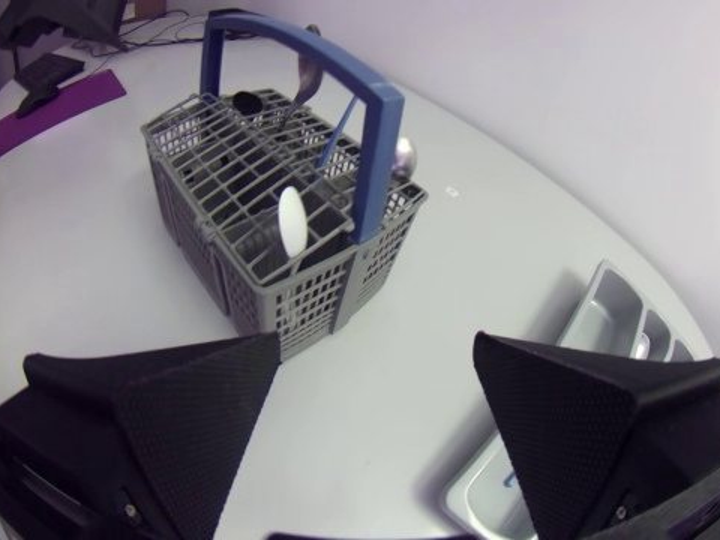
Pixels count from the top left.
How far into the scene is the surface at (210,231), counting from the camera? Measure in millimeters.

approx. 187 mm

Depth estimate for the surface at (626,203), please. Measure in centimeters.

approx. 50.5 cm

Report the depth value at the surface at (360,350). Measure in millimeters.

approx. 291 mm

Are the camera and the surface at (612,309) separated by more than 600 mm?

no

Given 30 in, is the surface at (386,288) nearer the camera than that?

yes

